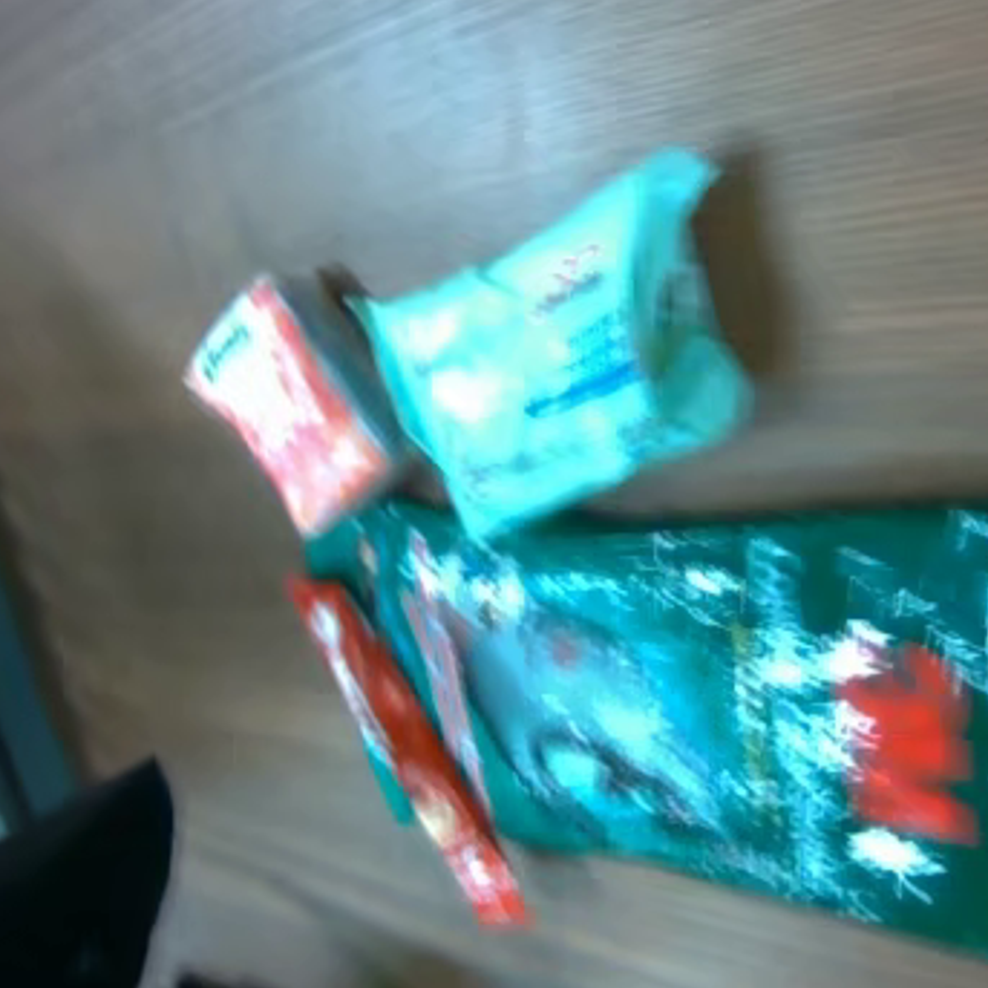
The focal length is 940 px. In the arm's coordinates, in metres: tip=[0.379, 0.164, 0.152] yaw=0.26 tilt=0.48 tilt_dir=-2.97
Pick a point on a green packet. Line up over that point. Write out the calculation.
Green packet: at (779, 704)
Going straight down, the gripper lands at: (917, 389)
Offset right in the image ~ -0.024 m
Offset up in the image ~ -0.091 m
Image right, in the arm's axes = (cos(yaw), sin(yaw)) = (cos(0.26), sin(0.26)) = (0.966, 0.257)
Image up, in the arm's axes = (-sin(yaw), cos(yaw)) = (-0.257, 0.966)
Move = offset right * image right + offset up * image up = -0.024 * (0.966, 0.257) + (-0.091) * (-0.257, 0.966) = (0.000, -0.094) m
New position = tip + move = (0.379, 0.164) + (0.000, -0.094) = (0.379, 0.070) m
Length of the move = sqrt(0.000**2 + (-0.094)**2) = 0.094 m
Lined up already (within 0.02 m)? 0.094 >= 0.02, so no
